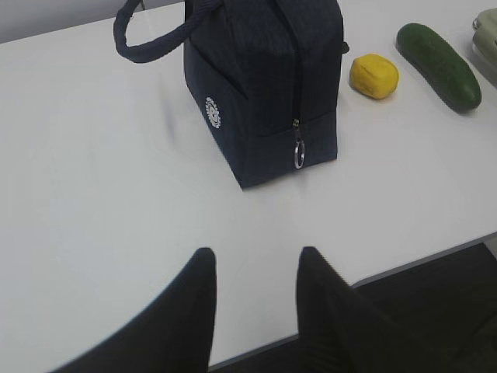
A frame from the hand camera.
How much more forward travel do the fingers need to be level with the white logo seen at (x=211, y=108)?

Measured along the approach axis, the fingertips are short of the white logo seen at (x=211, y=108) by 0.354 m.

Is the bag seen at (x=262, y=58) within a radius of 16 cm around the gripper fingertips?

no

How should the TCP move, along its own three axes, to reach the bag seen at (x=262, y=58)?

Using the gripper's own axes, the move from the fingertips to the bag seen at (x=262, y=58) is 0.008 m to the right, 0.049 m up and 0.253 m forward.

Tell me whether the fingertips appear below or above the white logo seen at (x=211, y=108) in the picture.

In the picture, the fingertips are below the white logo seen at (x=211, y=108).

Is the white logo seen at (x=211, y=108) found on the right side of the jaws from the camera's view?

no

